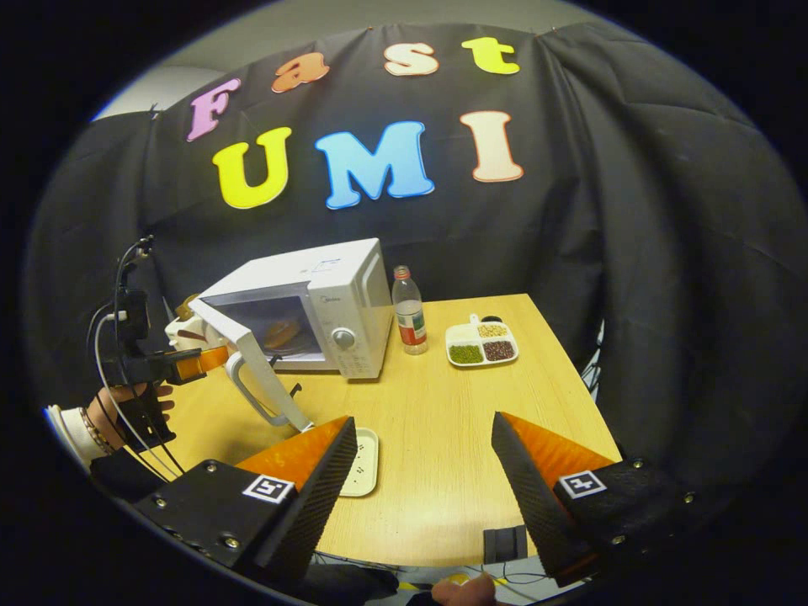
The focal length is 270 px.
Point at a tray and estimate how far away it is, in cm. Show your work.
Location: (462, 335)
Edges: (445, 342), (513, 337)
Size in the image = √((513 - 445)² + (342 - 337)²) = 68 px
Physical size ≈ 15.6 cm
Distance = focal length · physical size / size in the image = 270 · 15.6 / 68 = 61.9 cm
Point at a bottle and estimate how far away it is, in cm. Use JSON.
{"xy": [406, 291], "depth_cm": 53.7}
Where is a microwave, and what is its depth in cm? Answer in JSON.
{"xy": [305, 297], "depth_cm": 47.0}
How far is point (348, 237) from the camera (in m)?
0.807
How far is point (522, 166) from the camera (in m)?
0.696
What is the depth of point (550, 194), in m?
0.712
